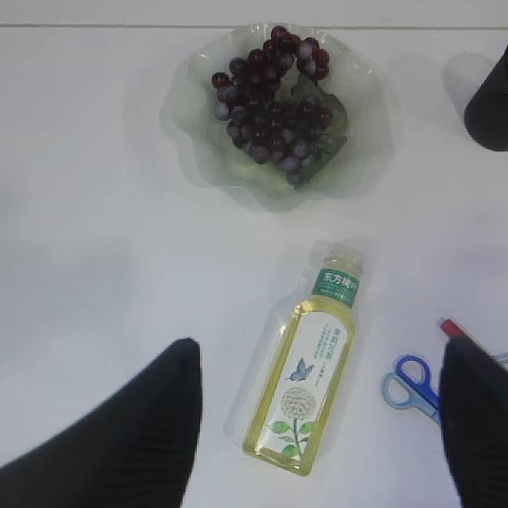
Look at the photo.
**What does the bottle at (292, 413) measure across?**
Close to 2.2 in.

